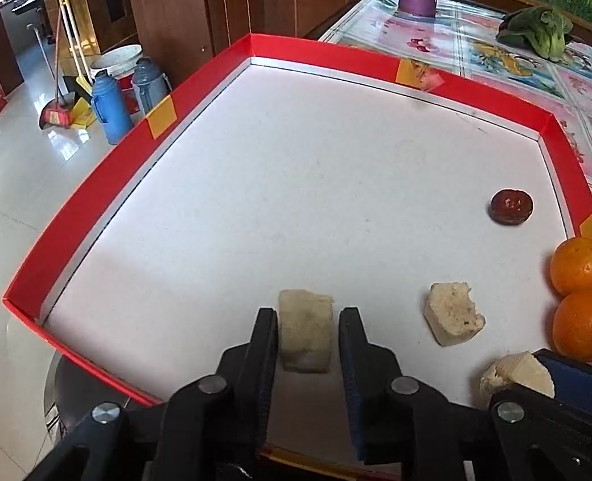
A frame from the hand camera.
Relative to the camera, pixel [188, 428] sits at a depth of 6.4 cm.
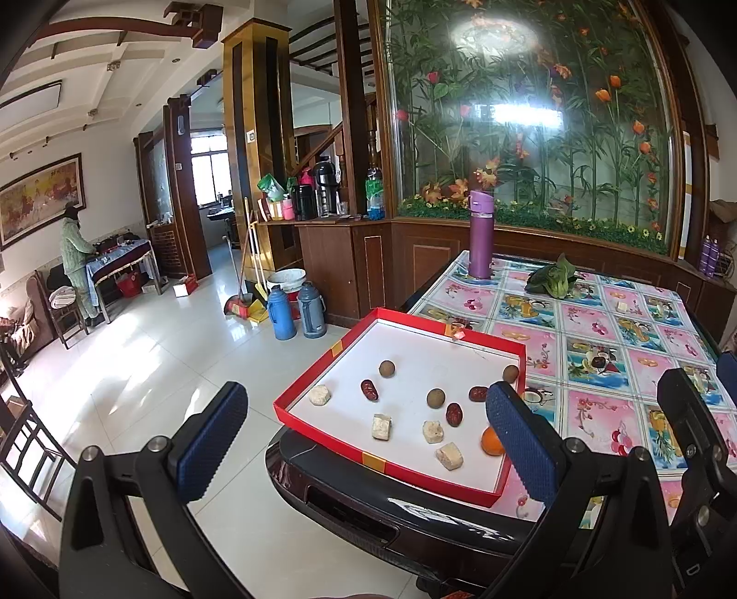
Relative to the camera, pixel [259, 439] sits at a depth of 113.7 cm.
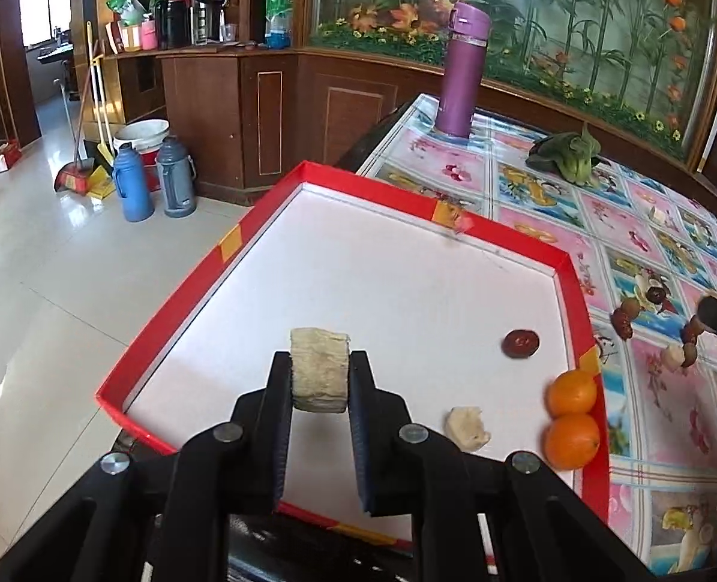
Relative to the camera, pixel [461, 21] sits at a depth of 43.3 cm.
